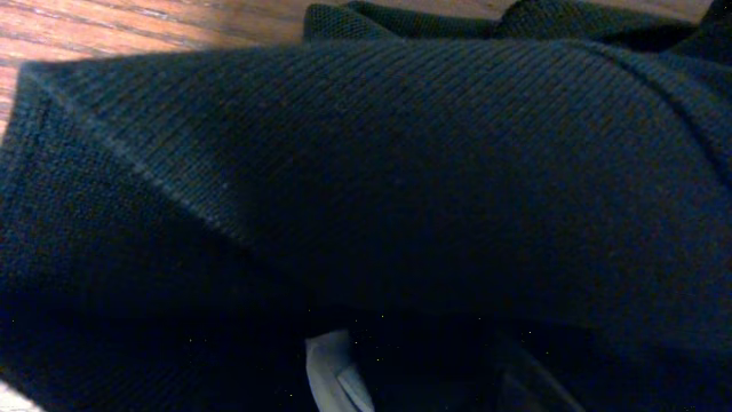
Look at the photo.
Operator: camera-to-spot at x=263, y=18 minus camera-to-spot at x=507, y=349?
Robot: 0.9 in.
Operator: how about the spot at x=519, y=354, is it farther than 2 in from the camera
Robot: Yes.
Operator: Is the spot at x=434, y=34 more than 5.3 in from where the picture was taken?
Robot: No.
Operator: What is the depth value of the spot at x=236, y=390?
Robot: 3.0 in.
